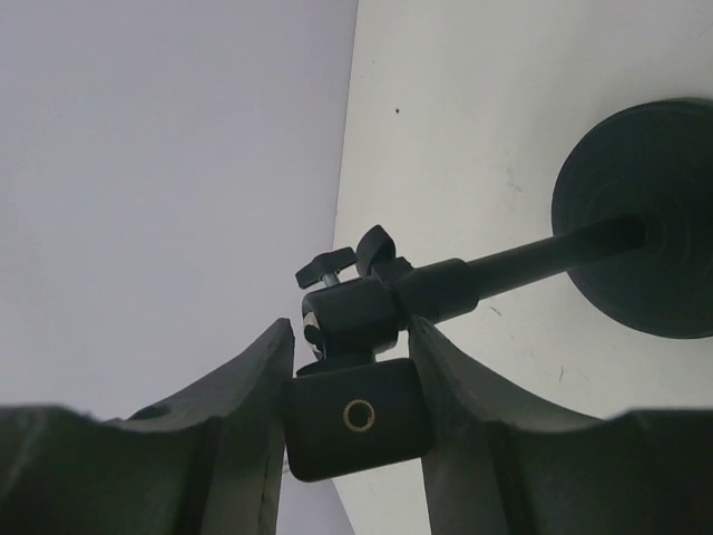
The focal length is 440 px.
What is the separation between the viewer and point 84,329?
1.786 ft

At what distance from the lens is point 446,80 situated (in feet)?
1.065

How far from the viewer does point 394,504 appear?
2.177ft

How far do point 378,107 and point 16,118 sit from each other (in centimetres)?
31.6

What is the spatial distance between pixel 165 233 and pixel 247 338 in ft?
0.828

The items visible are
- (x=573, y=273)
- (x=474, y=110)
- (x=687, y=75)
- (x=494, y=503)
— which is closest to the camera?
(x=494, y=503)

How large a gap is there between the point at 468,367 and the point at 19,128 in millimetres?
441

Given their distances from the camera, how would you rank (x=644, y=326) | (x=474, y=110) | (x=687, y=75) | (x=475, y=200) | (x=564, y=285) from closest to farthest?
(x=687, y=75), (x=644, y=326), (x=564, y=285), (x=474, y=110), (x=475, y=200)

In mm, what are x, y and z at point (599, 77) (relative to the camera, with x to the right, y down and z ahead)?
(122, -99, 218)

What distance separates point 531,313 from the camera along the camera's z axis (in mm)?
301

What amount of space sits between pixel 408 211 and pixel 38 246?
1.257 feet

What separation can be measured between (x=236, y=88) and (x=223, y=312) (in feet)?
1.072

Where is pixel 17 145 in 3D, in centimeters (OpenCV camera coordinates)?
(-29.9, -11.2, 37.8)

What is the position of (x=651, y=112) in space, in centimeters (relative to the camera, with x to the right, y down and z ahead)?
(12.9, -7.1, 19.0)

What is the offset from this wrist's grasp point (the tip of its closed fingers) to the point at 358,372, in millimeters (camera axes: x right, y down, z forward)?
(1, 8, -37)

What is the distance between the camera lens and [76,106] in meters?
0.377

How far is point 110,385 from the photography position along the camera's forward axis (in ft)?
2.085

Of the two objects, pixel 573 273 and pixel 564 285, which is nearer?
pixel 573 273

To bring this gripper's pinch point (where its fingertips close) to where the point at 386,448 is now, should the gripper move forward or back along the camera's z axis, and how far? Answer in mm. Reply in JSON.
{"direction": "back", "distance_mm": 44}

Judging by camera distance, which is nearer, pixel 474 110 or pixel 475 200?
pixel 474 110

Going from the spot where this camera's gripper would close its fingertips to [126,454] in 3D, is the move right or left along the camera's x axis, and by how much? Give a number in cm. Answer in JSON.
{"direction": "left", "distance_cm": 2.3}

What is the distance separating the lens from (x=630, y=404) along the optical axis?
0.810ft

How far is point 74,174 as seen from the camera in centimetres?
41.4

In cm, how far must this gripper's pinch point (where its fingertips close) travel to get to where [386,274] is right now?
2.5

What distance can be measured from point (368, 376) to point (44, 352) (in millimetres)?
591

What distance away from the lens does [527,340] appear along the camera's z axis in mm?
311

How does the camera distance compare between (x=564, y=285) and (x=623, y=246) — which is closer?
(x=623, y=246)
